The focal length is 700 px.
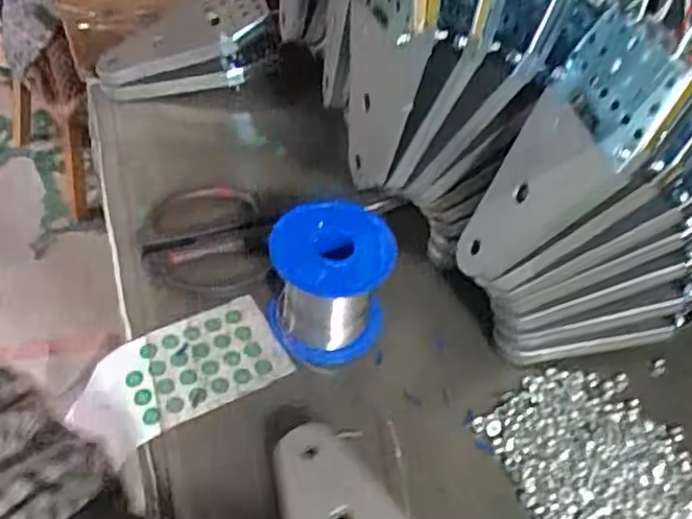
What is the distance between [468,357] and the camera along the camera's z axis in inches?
15.69

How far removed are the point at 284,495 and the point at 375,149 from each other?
0.579 feet

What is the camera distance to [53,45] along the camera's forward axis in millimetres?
1117

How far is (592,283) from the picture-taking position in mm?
360

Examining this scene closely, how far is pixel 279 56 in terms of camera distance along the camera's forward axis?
51.9 cm

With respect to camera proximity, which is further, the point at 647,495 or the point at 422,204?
the point at 422,204

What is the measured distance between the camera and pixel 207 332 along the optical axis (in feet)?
1.31

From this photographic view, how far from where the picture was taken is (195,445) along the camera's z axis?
1.144 feet

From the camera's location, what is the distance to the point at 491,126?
1.152 ft

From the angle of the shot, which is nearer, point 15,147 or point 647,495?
point 647,495

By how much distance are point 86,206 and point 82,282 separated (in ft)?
0.64

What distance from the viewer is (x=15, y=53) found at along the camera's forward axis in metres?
1.19

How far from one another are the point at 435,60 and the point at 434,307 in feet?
0.51

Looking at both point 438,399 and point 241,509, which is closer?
point 241,509

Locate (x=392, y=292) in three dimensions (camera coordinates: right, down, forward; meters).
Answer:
(0.028, 0.020, 0.414)

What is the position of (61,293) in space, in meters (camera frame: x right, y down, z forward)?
(-0.623, 0.075, 1.510)

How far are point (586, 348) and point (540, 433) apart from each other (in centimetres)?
6.3

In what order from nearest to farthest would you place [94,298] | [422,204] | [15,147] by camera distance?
1. [422,204]
2. [94,298]
3. [15,147]

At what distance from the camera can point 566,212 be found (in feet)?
1.03

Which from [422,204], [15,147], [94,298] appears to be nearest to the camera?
[422,204]

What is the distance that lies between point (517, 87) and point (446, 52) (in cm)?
4.5

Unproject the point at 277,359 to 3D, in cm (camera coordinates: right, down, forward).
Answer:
(-3.8, 5.6, 38.8)

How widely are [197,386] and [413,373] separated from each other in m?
0.12
